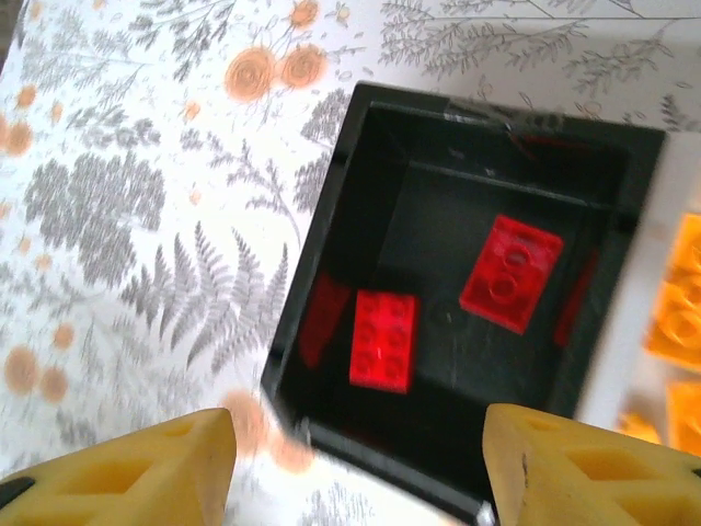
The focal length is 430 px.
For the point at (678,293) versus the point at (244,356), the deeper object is the point at (244,356).
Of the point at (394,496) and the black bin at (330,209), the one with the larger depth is the point at (394,496).
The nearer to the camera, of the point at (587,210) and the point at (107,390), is the point at (587,210).
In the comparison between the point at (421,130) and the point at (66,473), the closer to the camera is the point at (66,473).
